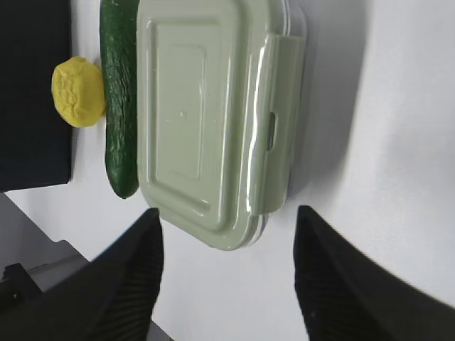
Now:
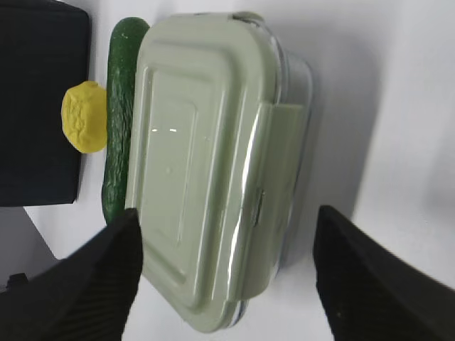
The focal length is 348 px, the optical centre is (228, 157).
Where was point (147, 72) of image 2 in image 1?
[151, 25]
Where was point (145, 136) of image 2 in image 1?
[154, 87]
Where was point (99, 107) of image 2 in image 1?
[90, 80]
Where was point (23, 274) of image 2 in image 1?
[19, 264]
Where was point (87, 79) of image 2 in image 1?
[71, 56]
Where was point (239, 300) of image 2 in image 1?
[261, 215]
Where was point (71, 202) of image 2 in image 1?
[65, 182]
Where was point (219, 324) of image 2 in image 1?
[245, 237]
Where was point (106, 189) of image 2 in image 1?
[111, 154]
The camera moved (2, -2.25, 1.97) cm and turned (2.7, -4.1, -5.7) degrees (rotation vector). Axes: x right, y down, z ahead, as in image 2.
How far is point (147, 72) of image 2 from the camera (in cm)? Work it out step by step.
In image 1: (151, 25)
Lens distortion: small
With the camera's turn undone = (151, 25) rotated by (-2.7, 4.1, 5.7) degrees = (190, 39)
Disparity in x = 190 - 147 = 43 px
Pixels from centre = 190 - 228 = -38 px
Depth = (focal length * move right - pixels from centre * move ahead) / disparity = (348 * 2 - (-38) * 1.97) / 43 = (696 - (-74.86)) / 43 = 770.86 / 43 = 17.9 cm
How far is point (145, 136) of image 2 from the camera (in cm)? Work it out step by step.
In image 1: (154, 87)
Lens distortion: small
With the camera's turn undone = (154, 87) rotated by (-2.7, 4.1, 5.7) degrees = (186, 99)
Disparity in x = 186 - 145 = 41 px
Pixels from centre = 186 - 228 = -42 px
Depth = (focal length * move right - pixels from centre * move ahead) / disparity = (348 * 2 - (-42) * 1.97) / 41 = (696 - (-82.74)) / 41 = 778.74 / 41 = 19.0 cm
